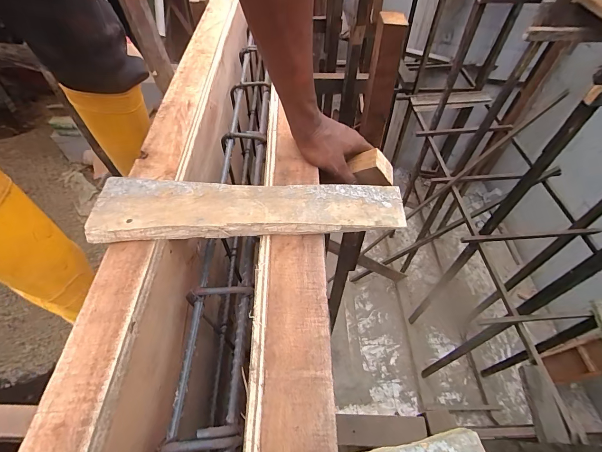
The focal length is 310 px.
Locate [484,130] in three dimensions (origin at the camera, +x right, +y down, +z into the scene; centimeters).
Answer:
(139.5, -72.6, 236.0)

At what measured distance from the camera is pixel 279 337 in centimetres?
28.3

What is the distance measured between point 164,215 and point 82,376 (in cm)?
16.4

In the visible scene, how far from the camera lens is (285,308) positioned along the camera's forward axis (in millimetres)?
300

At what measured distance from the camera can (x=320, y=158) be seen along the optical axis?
1.343 feet

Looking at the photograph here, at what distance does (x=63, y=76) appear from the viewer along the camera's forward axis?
0.46m

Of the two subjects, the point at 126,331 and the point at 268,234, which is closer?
the point at 126,331

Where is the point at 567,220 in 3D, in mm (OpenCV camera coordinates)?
(1851, -41, 2164)

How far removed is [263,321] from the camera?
292 mm

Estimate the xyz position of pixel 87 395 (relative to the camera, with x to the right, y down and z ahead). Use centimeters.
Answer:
(-17.6, 13.9, 25.6)

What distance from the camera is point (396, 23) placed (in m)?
0.62

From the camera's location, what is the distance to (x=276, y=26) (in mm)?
297

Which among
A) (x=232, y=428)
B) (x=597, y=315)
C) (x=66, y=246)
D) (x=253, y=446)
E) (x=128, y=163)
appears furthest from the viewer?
(x=597, y=315)

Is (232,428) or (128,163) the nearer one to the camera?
(232,428)

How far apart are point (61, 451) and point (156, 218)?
0.681 ft

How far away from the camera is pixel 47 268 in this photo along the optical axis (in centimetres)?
43.9

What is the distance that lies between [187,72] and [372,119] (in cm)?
43.7

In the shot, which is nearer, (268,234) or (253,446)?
(253,446)

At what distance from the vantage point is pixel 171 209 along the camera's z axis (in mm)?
347

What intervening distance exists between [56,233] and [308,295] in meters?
0.41

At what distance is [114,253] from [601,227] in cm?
259.1

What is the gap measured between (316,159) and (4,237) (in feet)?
1.38

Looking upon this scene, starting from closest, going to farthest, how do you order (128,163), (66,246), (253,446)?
(253,446) → (66,246) → (128,163)
